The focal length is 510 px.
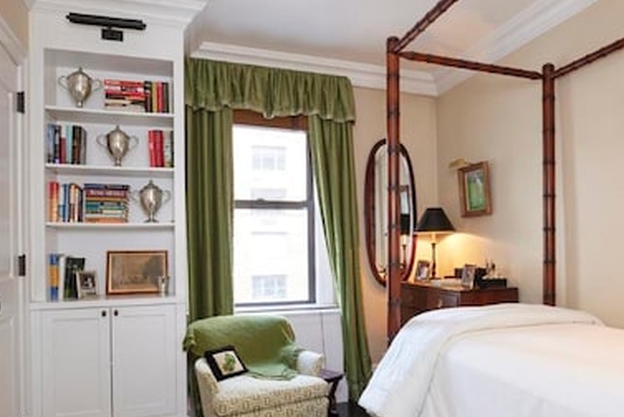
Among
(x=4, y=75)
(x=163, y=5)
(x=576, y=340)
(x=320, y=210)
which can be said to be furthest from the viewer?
(x=320, y=210)

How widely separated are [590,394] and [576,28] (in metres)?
2.40

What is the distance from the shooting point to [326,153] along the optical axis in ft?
13.1

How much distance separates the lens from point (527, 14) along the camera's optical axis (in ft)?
10.6

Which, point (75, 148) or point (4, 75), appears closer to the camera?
point (4, 75)

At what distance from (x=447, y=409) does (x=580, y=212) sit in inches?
62.7

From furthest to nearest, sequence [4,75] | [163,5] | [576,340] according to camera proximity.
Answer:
[163,5], [4,75], [576,340]

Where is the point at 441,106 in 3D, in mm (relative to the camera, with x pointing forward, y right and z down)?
(4398, 1127, -871)

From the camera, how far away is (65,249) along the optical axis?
3.36 metres

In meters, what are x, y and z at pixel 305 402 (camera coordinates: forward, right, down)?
(2.76, -0.03, 1.08)

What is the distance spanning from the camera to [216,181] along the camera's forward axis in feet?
12.0

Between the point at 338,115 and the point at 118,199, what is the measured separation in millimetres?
1712

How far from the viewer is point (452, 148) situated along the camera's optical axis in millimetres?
4164

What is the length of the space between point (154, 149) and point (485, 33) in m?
2.39

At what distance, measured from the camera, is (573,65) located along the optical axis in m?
2.86

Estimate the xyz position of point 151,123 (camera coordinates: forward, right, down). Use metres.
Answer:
(3.53, -1.04, -0.55)

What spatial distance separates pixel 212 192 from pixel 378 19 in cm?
162

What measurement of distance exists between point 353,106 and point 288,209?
96 cm

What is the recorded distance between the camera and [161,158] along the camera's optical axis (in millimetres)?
3410

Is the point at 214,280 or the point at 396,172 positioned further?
the point at 214,280

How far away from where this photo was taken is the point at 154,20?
329 centimetres

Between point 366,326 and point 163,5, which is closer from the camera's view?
point 163,5

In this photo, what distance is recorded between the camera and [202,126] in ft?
12.2
